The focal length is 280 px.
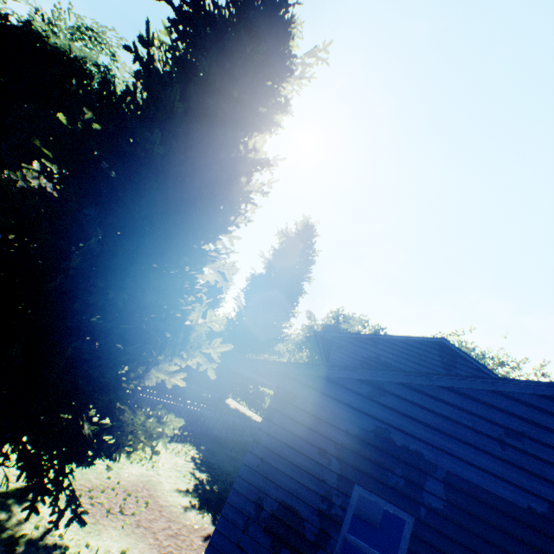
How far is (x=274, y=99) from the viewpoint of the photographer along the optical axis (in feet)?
28.6

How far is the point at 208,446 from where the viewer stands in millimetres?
15023

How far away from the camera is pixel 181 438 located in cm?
1396

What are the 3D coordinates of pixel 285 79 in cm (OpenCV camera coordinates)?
(27, -653, 914)

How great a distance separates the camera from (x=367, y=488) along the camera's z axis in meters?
5.07

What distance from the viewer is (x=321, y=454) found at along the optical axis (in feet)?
17.8

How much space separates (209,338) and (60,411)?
22277 mm

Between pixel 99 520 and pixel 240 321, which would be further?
pixel 240 321

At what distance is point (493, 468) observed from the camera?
4.85 meters

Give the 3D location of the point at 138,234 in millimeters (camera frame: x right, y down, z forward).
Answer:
(-3305, -1019, 6590)

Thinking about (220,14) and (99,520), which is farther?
(220,14)

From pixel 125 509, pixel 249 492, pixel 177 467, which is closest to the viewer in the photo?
pixel 249 492

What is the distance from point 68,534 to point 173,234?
21.6ft

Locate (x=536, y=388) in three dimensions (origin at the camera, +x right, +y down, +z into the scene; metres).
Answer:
(4.50, 1.93, 4.81)

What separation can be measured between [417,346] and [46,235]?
16243mm

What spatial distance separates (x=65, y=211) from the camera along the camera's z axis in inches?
193

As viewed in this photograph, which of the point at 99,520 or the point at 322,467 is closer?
the point at 322,467

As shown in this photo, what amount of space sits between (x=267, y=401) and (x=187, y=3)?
31.8 meters

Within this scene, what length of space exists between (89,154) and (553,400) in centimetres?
1010

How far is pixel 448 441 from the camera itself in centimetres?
514

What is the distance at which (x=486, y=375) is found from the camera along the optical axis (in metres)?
14.0

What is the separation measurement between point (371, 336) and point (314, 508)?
11.3 meters

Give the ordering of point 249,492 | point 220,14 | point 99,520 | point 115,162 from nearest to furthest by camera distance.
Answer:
point 249,492 → point 115,162 → point 99,520 → point 220,14
